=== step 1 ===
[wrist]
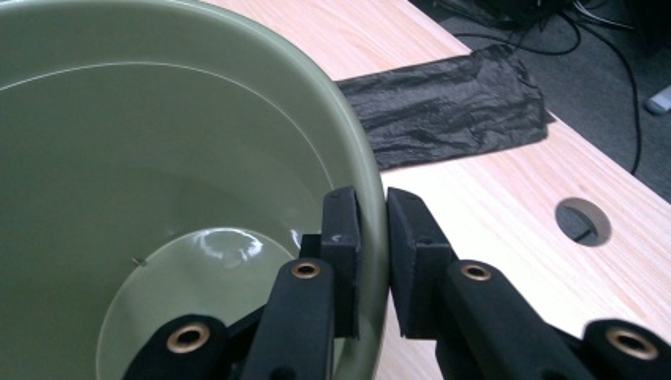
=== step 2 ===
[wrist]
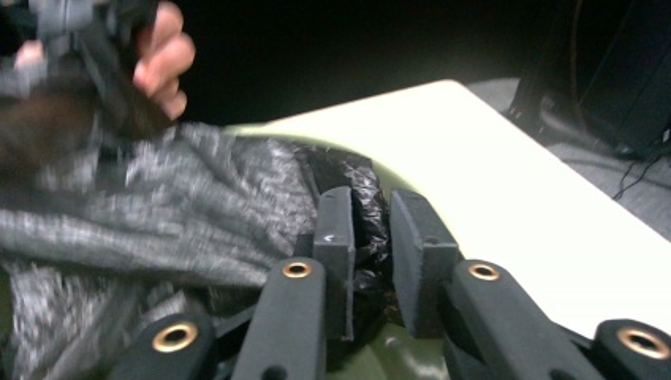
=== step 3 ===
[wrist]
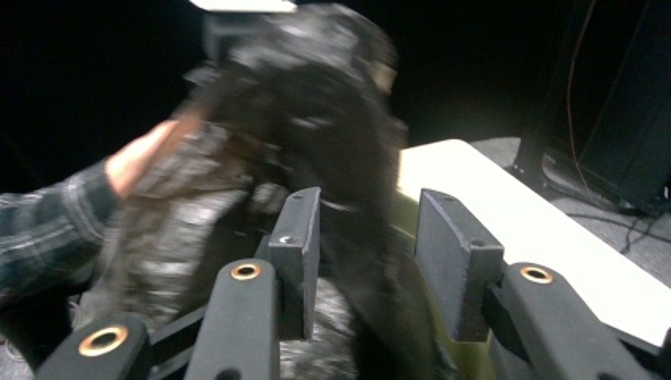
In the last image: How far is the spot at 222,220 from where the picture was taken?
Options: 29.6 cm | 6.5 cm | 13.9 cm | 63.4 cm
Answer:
13.9 cm
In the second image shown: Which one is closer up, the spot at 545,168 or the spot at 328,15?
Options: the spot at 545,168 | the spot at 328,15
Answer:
the spot at 545,168
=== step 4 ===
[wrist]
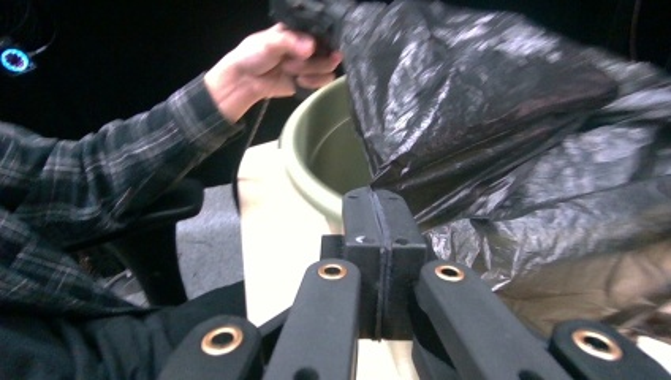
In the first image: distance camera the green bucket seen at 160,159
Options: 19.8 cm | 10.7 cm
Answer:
19.8 cm
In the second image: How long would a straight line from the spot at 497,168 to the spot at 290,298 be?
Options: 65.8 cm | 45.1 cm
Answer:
45.1 cm
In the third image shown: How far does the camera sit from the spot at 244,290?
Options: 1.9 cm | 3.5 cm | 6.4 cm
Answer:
6.4 cm
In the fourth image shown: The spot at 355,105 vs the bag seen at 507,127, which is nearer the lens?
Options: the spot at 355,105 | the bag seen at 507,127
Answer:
the bag seen at 507,127
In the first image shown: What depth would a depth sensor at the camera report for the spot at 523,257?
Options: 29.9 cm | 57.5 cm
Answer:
29.9 cm
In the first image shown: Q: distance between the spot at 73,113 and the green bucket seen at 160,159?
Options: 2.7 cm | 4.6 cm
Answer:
4.6 cm
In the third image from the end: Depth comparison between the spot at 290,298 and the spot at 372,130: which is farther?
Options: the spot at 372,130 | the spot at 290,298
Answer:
the spot at 372,130
